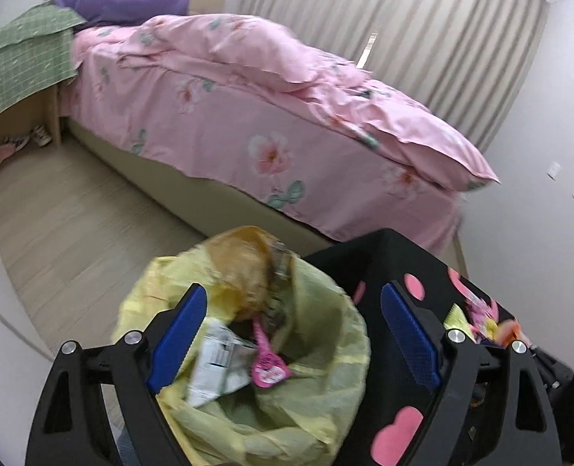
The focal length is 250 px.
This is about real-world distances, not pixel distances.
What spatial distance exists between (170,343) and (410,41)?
2432 mm

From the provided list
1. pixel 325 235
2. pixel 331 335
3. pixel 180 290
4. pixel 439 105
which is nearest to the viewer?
pixel 180 290

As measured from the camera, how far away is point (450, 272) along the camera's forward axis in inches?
16.15

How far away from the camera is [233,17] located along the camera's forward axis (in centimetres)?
44.8

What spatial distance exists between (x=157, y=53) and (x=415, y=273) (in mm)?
895

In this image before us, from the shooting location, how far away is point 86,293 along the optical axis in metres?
0.588

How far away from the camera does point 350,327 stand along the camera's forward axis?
25.6 cm

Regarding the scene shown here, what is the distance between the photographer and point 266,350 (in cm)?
29.2

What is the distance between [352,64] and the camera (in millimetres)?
1046

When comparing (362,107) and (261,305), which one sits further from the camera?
(362,107)

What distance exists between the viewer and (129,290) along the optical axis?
0.666m

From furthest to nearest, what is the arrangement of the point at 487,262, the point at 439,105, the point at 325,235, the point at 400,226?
the point at 439,105
the point at 487,262
the point at 325,235
the point at 400,226

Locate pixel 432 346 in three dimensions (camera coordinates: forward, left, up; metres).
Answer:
(0.071, -0.051, -0.041)

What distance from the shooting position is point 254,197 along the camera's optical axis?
2.233ft

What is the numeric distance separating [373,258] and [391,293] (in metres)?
0.311

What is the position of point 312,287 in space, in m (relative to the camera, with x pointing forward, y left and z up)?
(0.283, -0.029, -0.062)

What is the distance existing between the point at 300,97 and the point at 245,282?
1.451 ft

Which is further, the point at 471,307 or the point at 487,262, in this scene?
the point at 487,262

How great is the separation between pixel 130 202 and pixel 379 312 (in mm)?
990

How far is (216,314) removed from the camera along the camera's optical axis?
224mm

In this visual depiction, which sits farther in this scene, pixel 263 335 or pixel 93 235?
pixel 93 235

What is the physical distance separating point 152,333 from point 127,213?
0.969 meters

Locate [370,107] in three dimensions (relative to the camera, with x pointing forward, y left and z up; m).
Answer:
(0.491, -0.188, 0.282)
